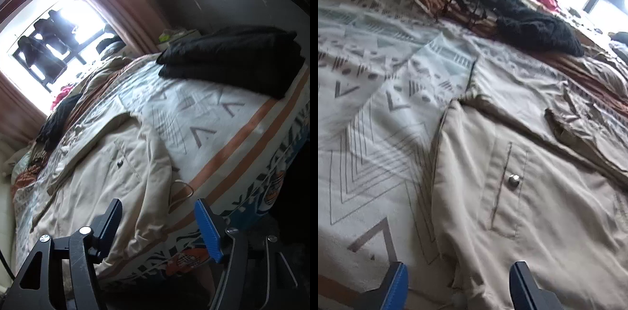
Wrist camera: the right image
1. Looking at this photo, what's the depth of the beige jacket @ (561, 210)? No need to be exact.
0.31 metres
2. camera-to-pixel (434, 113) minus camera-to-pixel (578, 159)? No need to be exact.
-0.10 metres
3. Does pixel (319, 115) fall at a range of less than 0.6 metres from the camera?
yes
